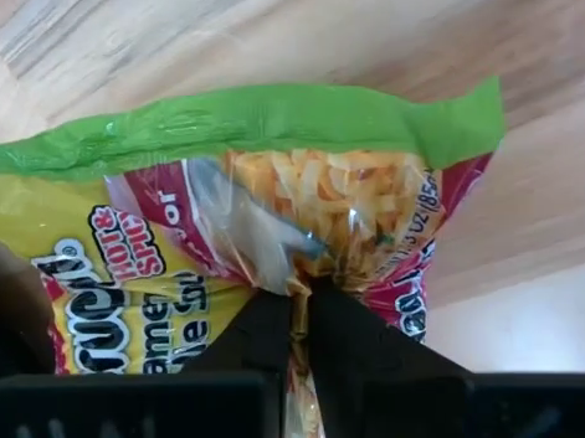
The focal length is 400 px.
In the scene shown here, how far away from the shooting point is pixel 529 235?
101 millimetres

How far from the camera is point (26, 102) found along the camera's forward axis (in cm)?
9.8

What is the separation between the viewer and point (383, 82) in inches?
3.43

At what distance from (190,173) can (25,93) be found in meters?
0.052

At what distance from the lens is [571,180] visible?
0.310 feet

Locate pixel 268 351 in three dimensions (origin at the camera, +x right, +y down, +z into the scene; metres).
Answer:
(-0.004, 0.021, 0.065)

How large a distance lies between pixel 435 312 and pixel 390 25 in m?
0.074

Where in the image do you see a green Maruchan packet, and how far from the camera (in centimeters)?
(230, 209), 8.8 centimeters

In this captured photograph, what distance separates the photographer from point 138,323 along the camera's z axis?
9.7cm

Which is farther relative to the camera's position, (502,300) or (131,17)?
(502,300)

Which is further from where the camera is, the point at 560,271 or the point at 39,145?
the point at 560,271

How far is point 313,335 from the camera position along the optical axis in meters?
0.087

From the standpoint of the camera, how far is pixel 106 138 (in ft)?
0.280

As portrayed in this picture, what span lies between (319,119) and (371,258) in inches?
1.30

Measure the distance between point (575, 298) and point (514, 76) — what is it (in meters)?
0.061

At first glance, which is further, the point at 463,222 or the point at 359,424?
the point at 463,222

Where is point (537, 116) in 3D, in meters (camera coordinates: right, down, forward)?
(0.051, -0.022, 0.089)

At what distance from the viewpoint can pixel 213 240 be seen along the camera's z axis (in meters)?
0.090
